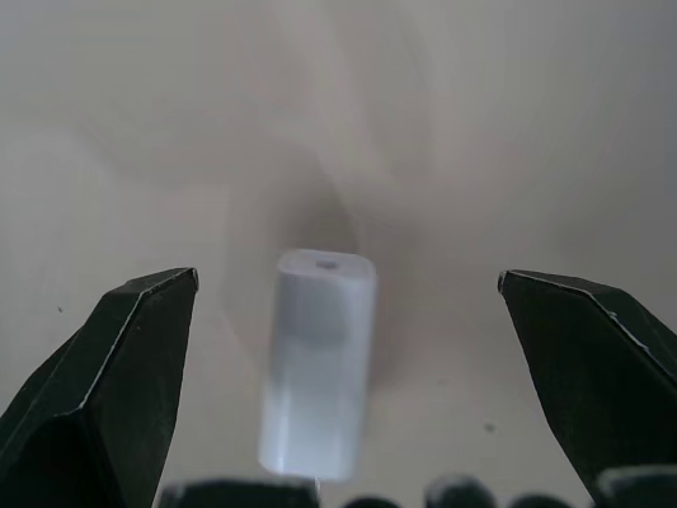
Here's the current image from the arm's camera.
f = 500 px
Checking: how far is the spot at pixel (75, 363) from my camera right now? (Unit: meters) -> 0.062 meters.
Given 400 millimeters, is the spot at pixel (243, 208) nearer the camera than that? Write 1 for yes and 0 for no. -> 1
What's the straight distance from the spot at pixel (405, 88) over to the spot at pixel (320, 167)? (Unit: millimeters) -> 34 millimeters.
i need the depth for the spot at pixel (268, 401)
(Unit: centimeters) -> 12.4 centimeters.
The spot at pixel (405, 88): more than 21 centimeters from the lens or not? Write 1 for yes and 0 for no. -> 0
